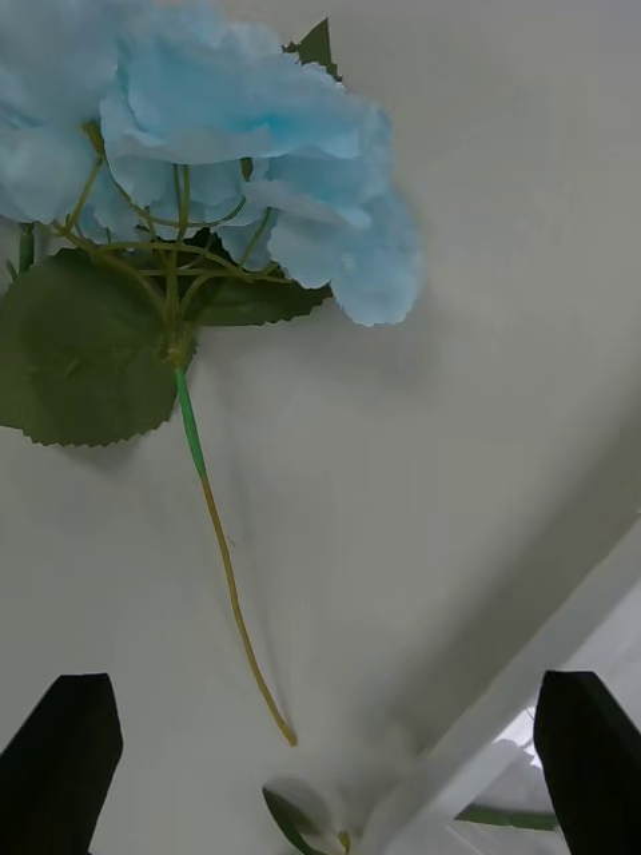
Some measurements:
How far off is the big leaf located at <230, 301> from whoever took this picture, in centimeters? Looks like 21.1 cm.
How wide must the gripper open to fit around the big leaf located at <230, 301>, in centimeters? About 1.7 cm.
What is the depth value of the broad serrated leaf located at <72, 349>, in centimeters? It's 22.4 cm away.
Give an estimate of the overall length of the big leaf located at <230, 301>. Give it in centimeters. 5.2 cm or so.
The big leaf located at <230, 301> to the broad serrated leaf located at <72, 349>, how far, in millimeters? approx 73 mm
